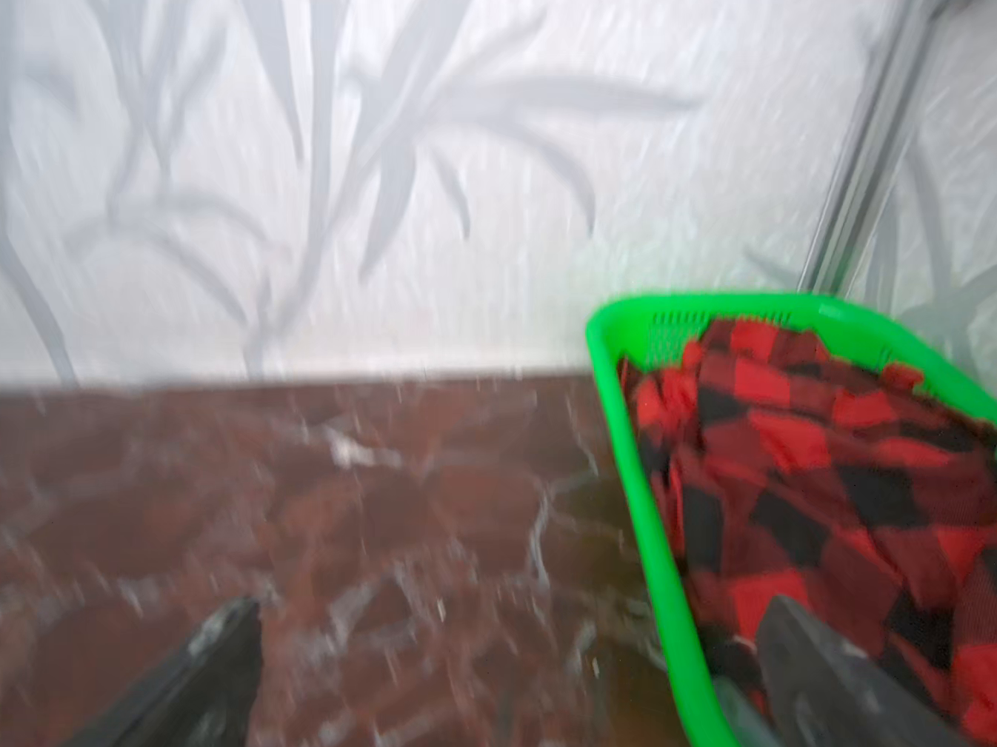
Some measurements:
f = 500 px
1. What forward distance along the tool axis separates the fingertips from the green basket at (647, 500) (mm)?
151
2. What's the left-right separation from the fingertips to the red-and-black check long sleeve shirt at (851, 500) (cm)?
21.9 right
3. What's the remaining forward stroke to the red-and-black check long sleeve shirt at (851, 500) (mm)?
170
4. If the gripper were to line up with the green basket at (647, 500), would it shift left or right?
right
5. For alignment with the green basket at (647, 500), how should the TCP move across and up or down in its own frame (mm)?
84 right, 120 down
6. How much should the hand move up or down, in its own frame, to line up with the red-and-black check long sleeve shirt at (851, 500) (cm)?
14.0 down
